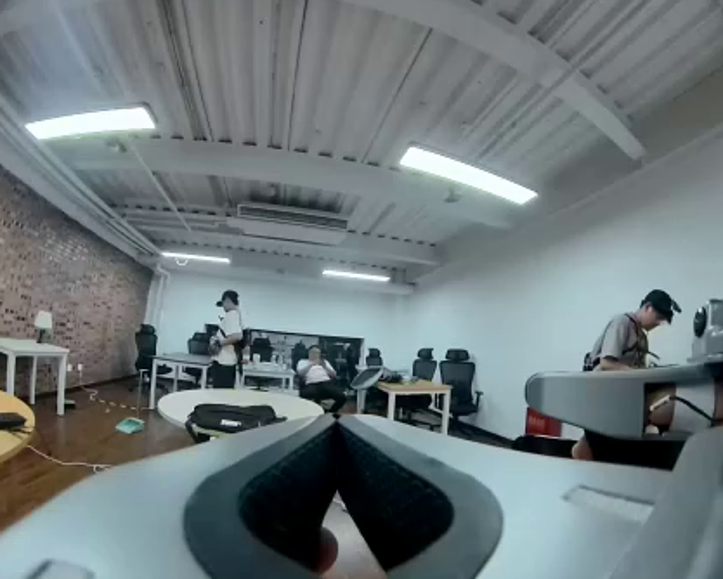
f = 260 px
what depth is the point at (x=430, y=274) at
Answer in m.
It's roughly 5.07m from the lens.

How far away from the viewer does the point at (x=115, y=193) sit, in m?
Its depth is about 2.67m.

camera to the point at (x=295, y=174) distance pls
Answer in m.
I'd estimate 2.36m.

